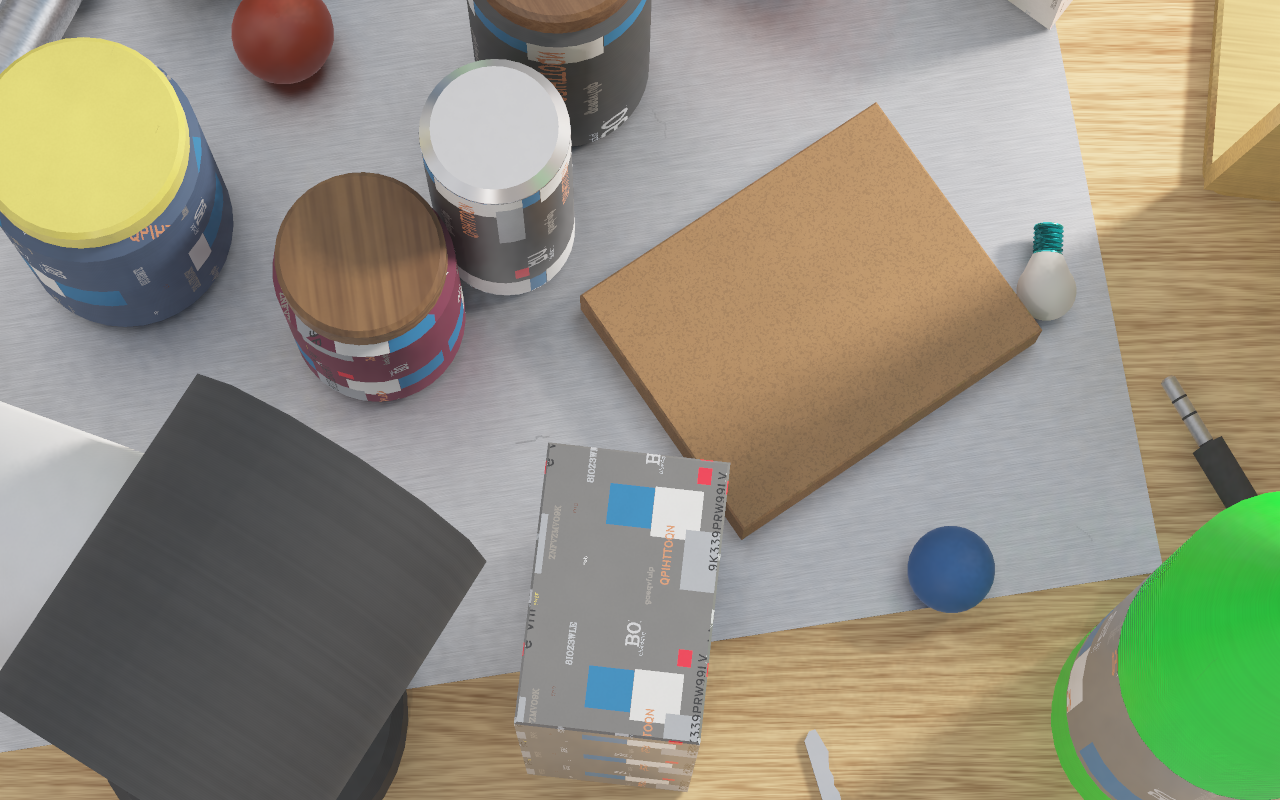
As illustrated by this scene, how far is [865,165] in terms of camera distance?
1172 mm

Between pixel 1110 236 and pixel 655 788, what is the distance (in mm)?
280

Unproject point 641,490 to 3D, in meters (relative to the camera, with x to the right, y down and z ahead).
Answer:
(0.000, 0.030, 0.998)

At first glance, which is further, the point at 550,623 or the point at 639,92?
the point at 639,92

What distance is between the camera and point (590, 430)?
1.172 meters

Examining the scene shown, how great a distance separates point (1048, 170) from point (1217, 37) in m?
0.085

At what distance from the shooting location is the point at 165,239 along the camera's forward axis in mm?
1091

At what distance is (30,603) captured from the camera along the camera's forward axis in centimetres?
74.2

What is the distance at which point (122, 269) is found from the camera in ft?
3.597

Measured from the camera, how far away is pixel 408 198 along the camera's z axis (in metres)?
1.088

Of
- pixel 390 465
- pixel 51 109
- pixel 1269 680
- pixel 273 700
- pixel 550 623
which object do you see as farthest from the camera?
pixel 390 465

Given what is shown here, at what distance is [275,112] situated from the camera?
3.932 feet

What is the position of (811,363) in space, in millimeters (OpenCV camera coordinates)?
(65, -14, 1155)

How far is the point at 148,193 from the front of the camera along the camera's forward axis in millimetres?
1065

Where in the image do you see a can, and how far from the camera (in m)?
(501, 173), 1.054 m

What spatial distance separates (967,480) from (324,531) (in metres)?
0.496

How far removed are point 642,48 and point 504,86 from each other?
9.2 cm

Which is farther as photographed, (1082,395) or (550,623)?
(1082,395)
